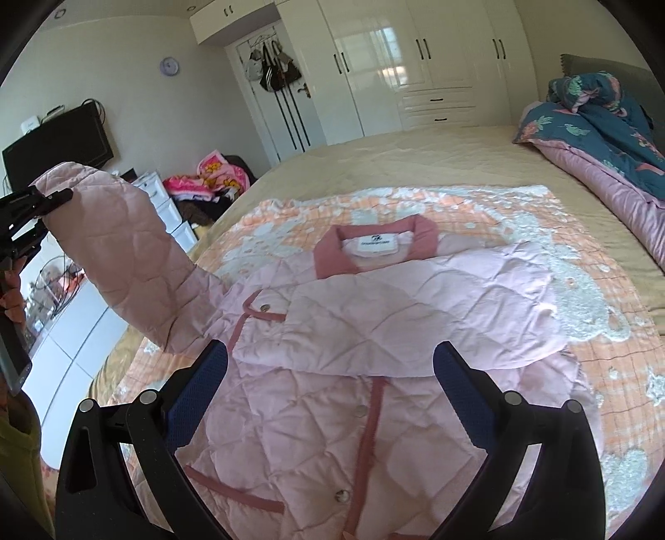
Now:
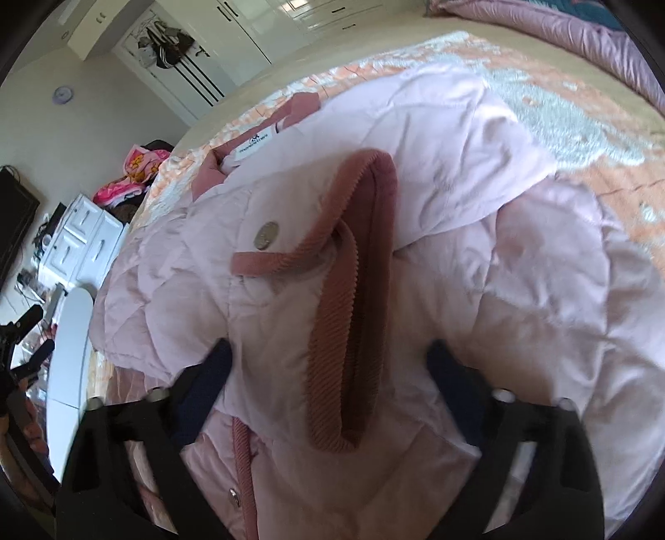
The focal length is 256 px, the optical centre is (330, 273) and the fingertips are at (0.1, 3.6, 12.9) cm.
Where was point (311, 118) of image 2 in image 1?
[441, 263]
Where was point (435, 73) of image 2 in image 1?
[523, 260]
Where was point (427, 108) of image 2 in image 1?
[514, 295]
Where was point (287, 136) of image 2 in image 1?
[421, 269]
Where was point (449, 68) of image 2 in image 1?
[532, 258]
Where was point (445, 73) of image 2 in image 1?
[529, 265]
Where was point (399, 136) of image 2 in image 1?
[495, 311]
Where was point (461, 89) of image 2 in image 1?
[535, 286]
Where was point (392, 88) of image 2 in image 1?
[498, 265]
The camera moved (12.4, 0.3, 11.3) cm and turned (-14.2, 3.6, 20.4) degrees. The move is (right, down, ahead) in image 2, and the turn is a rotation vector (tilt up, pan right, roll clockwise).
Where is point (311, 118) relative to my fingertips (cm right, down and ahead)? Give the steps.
Same point in image 1: (441, 263)
Lens distortion: too large to triangulate
Depth by eye ≈ 20.9 cm
Right of the camera ≈ -1.8 cm
Down from the camera ≈ -14.6 cm
From the fingertips = (right, down, depth) - fingertips = (-1.8, -14.6, 20.9) - (0.1, 3.6, 12.9) = (-1.9, -18.2, 8.0) cm
If I closed now, would that point be between the fingertips? no
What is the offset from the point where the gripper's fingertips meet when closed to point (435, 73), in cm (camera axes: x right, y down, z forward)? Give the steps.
Same point in image 1: (523, 260)
Lens distortion: too large to triangulate
Depth by eye ≈ 15.8 cm
Right of the camera ≈ 9.1 cm
Down from the camera ≈ -17.4 cm
From the fingertips = (right, down, depth) - fingertips = (9.1, -17.4, 15.8) - (0.1, 3.6, 12.9) = (9.0, -21.0, 2.9) cm
If I closed now, would that point be between the fingertips? no
